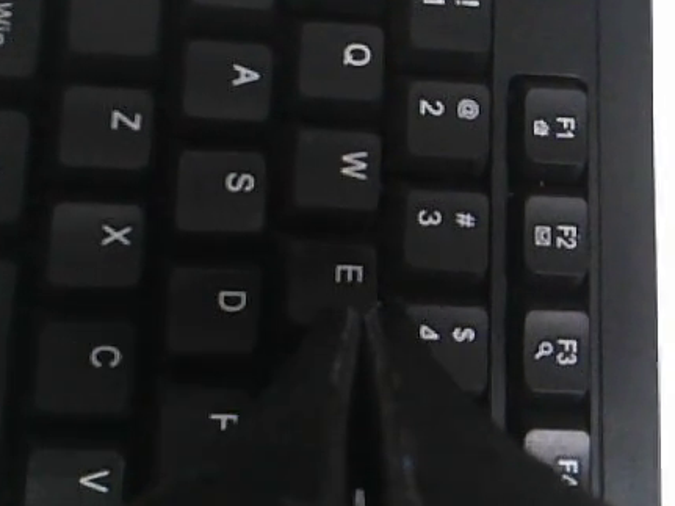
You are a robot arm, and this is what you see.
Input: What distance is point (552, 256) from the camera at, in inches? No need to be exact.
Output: Point (552, 256) sits about 5 inches away.
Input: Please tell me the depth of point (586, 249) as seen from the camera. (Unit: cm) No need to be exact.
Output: The depth is 13 centimeters.
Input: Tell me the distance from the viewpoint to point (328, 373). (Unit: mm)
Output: Roughly 94 millimeters.
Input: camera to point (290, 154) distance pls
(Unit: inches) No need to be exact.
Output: Around 5 inches.
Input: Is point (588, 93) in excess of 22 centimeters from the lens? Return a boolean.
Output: False
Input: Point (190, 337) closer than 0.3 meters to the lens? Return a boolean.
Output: True
